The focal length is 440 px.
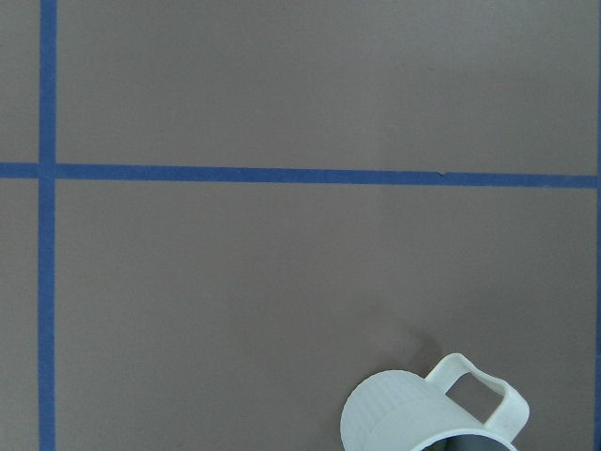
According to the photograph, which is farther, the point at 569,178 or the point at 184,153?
the point at 569,178

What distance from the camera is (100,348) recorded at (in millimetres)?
284

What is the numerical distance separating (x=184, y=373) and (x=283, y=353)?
6.7 cm

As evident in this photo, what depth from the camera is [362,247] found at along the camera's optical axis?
309mm

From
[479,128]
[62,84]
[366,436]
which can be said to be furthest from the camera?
[479,128]

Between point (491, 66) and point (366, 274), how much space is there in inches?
7.07

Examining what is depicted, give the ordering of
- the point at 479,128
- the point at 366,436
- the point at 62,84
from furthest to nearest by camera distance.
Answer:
1. the point at 479,128
2. the point at 62,84
3. the point at 366,436

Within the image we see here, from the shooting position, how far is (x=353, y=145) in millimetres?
307

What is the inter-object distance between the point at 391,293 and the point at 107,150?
8.47 inches

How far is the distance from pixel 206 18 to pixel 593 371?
386mm

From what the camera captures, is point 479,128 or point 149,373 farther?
point 479,128

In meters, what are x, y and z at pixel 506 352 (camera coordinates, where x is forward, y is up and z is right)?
(0.326, -0.093, 0.154)

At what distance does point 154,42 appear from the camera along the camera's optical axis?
0.940 feet

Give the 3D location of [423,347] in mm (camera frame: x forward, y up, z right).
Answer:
(316, -86, 88)

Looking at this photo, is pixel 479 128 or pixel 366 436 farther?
pixel 479 128

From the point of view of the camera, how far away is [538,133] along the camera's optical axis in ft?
1.08

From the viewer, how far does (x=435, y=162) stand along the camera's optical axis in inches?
12.45

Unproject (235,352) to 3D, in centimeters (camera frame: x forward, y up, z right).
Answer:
(29.7, -8.5, -4.5)

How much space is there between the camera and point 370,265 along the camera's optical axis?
31.0 cm

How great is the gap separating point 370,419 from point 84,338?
18.8 centimetres

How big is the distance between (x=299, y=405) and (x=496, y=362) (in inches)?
5.91

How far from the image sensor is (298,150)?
11.87 inches

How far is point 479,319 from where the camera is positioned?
32.2 centimetres
